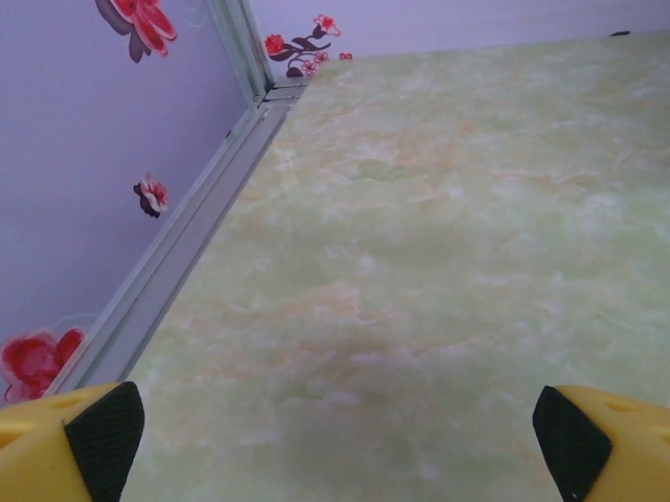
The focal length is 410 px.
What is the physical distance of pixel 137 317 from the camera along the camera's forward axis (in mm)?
320

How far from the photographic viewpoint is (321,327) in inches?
9.90

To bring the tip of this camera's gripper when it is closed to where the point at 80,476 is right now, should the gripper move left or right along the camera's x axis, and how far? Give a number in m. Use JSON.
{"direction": "left", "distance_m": 0.047}

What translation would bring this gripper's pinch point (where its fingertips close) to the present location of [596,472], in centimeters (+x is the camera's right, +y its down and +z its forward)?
(4.6, 1.1, -2.1)

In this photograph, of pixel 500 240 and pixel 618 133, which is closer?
pixel 500 240

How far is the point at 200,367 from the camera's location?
0.823ft

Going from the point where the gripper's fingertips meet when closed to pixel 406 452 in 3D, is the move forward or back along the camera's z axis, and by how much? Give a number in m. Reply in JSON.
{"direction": "forward", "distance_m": 0.100}

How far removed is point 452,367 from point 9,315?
303 millimetres

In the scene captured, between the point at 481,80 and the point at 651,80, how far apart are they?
5.43 inches

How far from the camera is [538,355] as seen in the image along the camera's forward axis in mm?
212

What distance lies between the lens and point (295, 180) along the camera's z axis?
1.169ft

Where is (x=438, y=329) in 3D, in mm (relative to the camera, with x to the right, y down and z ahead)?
(59, 45, 234)

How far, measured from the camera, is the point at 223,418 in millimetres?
226

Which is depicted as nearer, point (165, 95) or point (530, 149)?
point (530, 149)

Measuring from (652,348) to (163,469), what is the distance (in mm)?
257

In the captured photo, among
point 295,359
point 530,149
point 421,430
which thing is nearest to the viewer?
point 421,430

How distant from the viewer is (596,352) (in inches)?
8.13

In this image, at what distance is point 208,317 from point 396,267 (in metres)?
0.13

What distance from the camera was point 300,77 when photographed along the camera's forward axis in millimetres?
527

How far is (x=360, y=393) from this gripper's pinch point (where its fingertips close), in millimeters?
133

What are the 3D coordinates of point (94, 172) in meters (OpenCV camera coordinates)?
(-0.203, -0.067, 0.345)

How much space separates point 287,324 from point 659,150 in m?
0.29

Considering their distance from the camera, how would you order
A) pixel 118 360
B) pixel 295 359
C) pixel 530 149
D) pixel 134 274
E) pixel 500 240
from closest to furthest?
pixel 295 359 < pixel 500 240 < pixel 118 360 < pixel 530 149 < pixel 134 274

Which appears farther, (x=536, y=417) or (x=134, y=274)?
(x=134, y=274)

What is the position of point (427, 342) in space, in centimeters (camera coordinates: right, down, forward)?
(5.2, 5.1, 23.0)

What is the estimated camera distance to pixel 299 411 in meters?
0.22

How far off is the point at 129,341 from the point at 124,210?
5.27 inches
